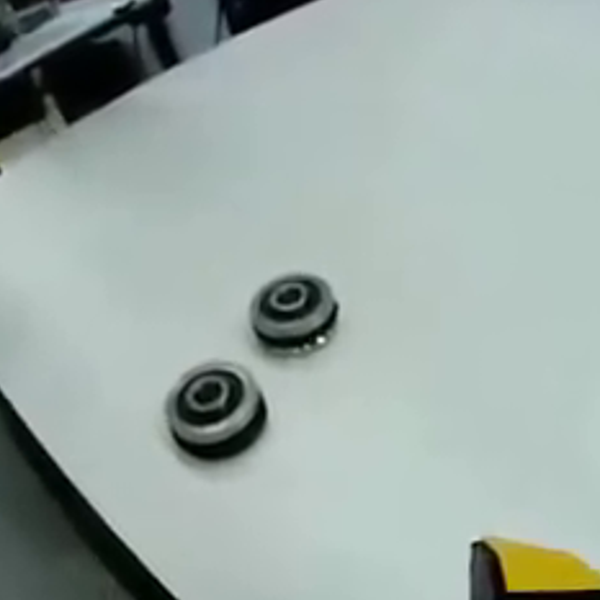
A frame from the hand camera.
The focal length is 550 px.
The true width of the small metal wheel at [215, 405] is 4.0 cm.
